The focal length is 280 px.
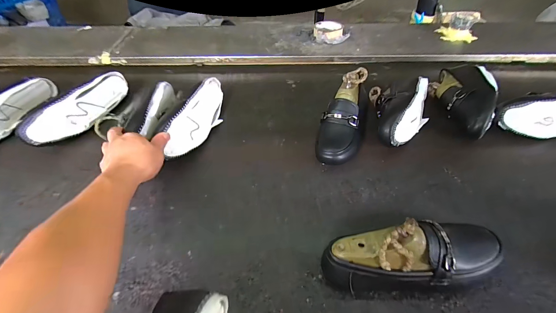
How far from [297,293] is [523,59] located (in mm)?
857

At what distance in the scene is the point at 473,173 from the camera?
1.630 feet

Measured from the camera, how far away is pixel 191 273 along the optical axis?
1.302 ft

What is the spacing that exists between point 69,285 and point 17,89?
2.061 feet

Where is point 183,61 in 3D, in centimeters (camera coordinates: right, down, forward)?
(-26.7, -26.8, 78.4)

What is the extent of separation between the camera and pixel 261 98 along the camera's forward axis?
26.66 inches

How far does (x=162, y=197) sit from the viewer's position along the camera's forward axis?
48.6cm

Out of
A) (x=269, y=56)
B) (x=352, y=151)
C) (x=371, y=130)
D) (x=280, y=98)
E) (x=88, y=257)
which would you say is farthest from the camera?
(x=269, y=56)

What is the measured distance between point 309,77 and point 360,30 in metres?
0.279

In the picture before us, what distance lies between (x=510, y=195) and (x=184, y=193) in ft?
1.853

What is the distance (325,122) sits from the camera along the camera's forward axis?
0.534m

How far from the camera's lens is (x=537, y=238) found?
434 millimetres

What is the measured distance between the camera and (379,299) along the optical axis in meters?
0.369

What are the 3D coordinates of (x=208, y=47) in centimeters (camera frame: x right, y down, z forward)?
(-20.8, -32.6, 83.2)

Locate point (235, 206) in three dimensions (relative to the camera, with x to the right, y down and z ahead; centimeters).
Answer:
(-7.3, 8.5, 47.5)

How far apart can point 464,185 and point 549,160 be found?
184 millimetres

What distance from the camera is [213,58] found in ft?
2.548

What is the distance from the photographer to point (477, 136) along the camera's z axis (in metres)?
0.540

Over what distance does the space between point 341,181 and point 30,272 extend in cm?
42.2

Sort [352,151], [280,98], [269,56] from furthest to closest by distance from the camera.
[269,56] → [280,98] → [352,151]

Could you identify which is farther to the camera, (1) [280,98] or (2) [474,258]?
(1) [280,98]

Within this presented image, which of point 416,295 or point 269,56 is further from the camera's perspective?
point 269,56
